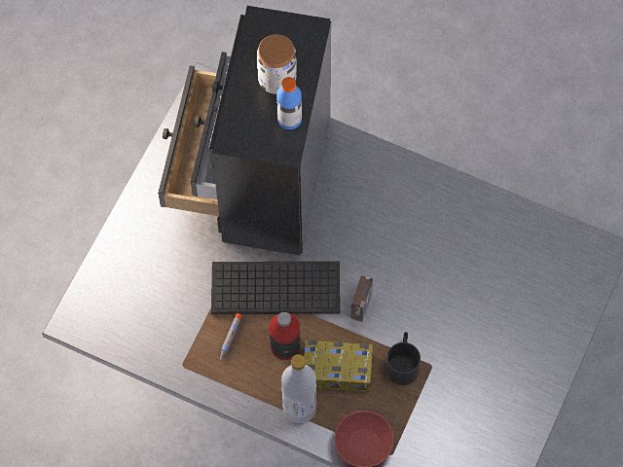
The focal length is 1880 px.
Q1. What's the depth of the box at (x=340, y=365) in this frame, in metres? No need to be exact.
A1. 4.3

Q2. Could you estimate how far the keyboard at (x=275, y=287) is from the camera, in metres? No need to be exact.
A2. 4.4

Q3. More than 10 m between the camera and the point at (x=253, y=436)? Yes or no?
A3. no

